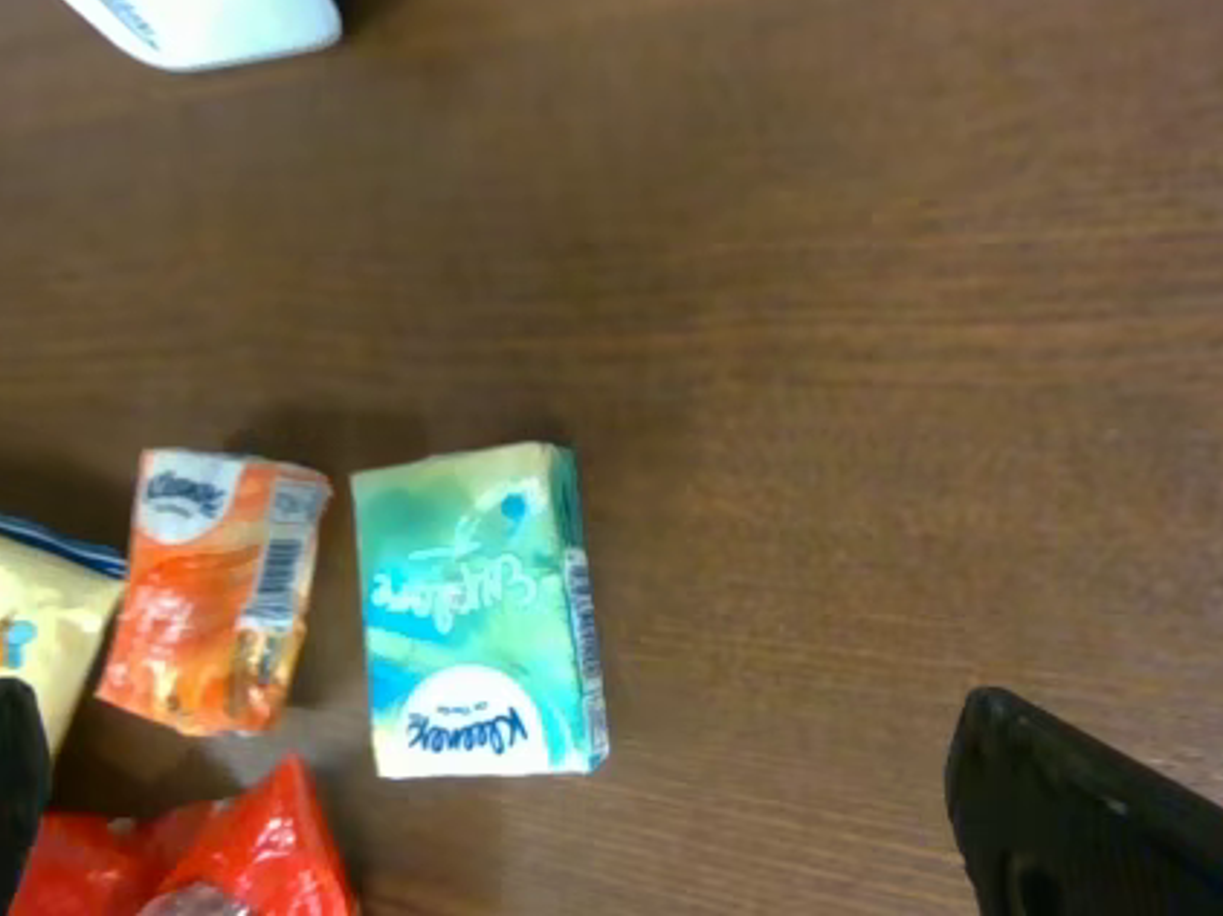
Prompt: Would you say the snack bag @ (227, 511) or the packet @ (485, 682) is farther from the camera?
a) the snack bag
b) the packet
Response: a)

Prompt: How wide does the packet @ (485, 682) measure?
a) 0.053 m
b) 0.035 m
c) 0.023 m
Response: a)

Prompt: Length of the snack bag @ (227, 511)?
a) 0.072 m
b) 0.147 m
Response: a)

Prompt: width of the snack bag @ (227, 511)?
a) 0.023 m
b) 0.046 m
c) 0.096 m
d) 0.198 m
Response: b)

